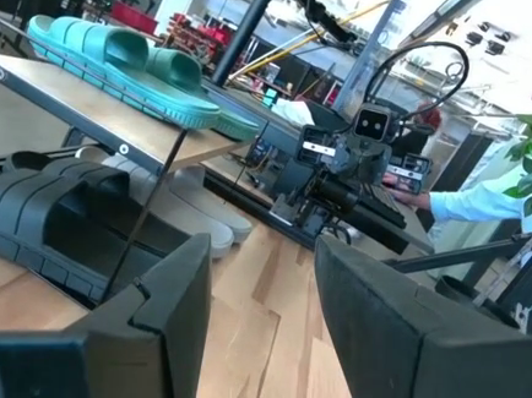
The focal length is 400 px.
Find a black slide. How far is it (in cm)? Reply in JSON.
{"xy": [17, 210], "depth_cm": 35.7}
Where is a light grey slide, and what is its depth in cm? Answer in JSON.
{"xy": [169, 207], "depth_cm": 53.0}
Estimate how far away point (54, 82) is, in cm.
39.9
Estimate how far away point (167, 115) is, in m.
0.440
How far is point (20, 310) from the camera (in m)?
0.322
